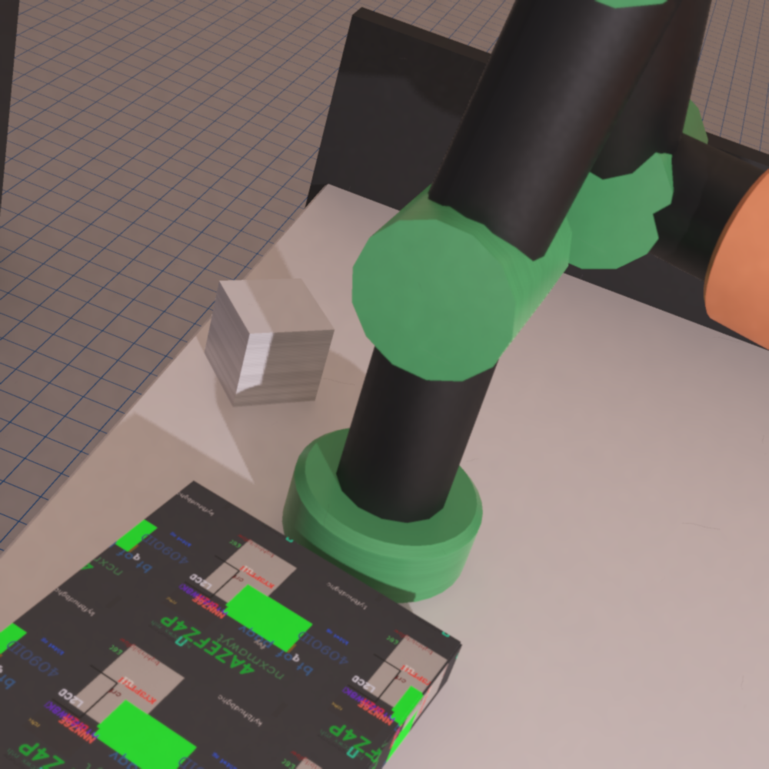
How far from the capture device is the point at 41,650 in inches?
18.30

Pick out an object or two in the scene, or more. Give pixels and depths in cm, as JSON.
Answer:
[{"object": "block", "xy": [267, 341], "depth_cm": 62.9}]

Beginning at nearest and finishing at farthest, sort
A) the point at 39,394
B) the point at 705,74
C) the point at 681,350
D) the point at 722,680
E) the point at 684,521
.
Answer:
the point at 722,680
the point at 684,521
the point at 681,350
the point at 39,394
the point at 705,74

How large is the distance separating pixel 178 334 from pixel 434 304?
1.478 m

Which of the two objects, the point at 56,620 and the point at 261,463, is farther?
the point at 261,463

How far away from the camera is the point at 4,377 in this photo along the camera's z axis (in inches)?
68.41

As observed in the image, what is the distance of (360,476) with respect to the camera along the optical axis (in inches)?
21.60

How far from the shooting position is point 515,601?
1.917 ft

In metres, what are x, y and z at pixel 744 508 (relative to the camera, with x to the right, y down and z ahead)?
(0.194, 0.067, 0.688)

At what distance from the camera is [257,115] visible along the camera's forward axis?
2.595 m

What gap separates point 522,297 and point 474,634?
16.8cm

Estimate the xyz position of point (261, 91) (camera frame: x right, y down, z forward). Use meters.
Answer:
(-0.260, -0.616, 2.692)

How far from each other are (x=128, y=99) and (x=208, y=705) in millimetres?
2195

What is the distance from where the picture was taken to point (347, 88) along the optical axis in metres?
0.830

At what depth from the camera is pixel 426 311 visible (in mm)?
482

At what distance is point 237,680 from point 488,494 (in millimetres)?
205

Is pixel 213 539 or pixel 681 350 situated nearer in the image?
pixel 213 539

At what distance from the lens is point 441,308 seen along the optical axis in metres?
0.479
